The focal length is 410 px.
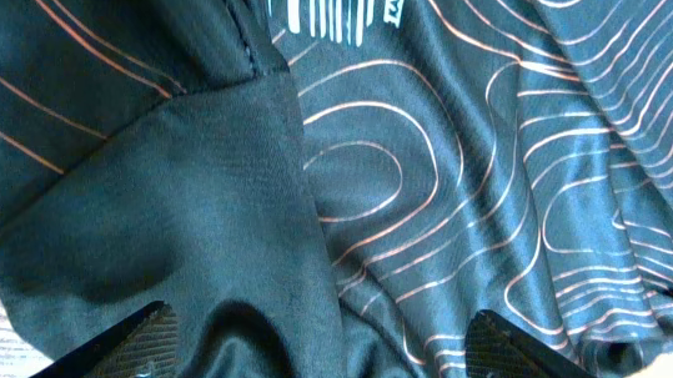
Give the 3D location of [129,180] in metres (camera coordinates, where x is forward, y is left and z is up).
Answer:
(0.102, 0.053, 0.002)

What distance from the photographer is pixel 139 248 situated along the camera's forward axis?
107mm

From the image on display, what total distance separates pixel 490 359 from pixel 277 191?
0.065 metres

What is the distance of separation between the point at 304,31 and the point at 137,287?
0.275 ft

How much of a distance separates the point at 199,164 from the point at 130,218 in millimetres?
23

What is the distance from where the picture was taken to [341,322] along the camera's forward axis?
0.132 metres

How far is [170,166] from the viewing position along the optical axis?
0.339 feet

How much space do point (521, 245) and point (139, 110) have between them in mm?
138

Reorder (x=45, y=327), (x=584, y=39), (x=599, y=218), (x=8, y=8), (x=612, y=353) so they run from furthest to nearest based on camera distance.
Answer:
(x=612, y=353) > (x=599, y=218) > (x=584, y=39) > (x=45, y=327) > (x=8, y=8)

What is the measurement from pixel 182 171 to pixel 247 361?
0.062 metres

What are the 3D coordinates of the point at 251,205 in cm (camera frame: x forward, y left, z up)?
(11.1, 2.3, -0.4)

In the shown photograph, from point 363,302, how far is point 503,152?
0.071m

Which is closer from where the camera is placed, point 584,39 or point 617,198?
point 584,39

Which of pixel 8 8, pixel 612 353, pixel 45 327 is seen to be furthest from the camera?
pixel 612 353

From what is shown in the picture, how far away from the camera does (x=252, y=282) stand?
0.386ft

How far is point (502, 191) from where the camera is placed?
0.478ft

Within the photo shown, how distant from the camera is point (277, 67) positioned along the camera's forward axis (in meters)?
0.107

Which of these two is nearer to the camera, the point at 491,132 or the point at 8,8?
the point at 8,8

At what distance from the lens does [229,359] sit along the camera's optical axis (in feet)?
0.400

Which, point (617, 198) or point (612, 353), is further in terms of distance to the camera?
point (612, 353)

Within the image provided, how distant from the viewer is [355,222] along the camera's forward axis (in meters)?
0.132

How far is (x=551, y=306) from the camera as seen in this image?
170 mm

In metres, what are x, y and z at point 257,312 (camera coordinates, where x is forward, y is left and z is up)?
(0.121, 0.023, -0.037)
